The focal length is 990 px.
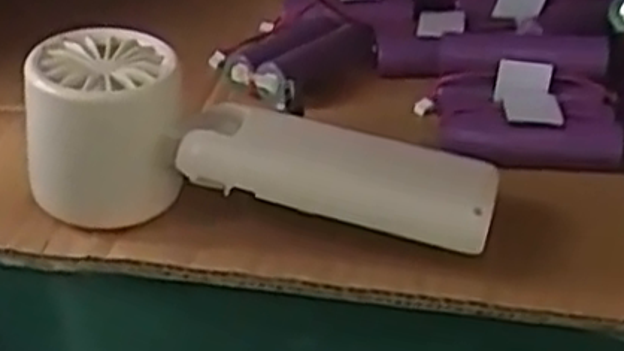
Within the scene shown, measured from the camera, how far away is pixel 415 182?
1.069 feet

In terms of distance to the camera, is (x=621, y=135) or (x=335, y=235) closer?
(x=335, y=235)

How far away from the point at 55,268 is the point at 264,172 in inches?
3.35

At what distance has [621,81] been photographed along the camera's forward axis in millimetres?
411

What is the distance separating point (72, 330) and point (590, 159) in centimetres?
20.2

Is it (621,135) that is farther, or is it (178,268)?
(621,135)

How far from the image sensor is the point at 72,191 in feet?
1.140

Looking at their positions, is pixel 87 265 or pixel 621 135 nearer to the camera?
pixel 87 265

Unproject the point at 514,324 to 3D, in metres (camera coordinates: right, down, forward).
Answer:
(0.064, 0.047, 0.323)

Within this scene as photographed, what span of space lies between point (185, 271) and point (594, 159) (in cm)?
15.8

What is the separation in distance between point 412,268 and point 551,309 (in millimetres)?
45

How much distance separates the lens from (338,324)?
13.23 inches

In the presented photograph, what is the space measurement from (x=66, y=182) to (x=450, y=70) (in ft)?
0.554

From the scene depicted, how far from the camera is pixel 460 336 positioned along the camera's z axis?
12.89 inches

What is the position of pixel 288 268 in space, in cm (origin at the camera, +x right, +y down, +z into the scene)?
(-0.8, 3.1, 33.3)

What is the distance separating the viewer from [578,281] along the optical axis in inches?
13.08

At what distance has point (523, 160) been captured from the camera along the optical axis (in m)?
0.385

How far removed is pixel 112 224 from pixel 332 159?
84mm

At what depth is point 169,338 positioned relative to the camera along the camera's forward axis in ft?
1.147

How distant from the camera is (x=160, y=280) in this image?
0.340 metres

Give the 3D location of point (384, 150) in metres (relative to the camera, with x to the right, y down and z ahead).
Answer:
(0.024, -0.009, 0.340)
